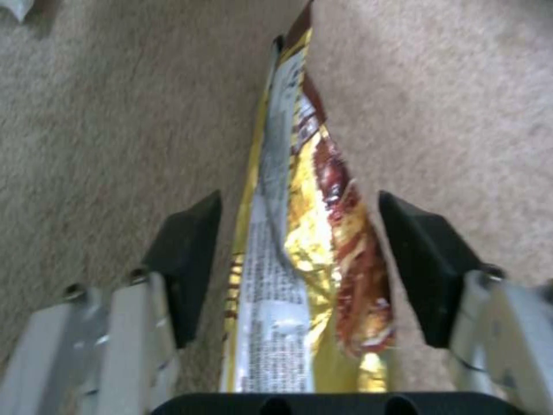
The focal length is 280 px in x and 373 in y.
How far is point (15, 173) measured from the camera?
0.181 metres

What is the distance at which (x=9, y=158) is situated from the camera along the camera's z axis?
183 mm

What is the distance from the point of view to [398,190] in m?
0.192

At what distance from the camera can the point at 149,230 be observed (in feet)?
0.595

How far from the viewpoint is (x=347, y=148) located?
0.199 meters

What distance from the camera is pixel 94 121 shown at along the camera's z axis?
0.183 metres

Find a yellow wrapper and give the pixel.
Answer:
(299,242)

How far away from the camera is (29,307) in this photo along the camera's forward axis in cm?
15.6
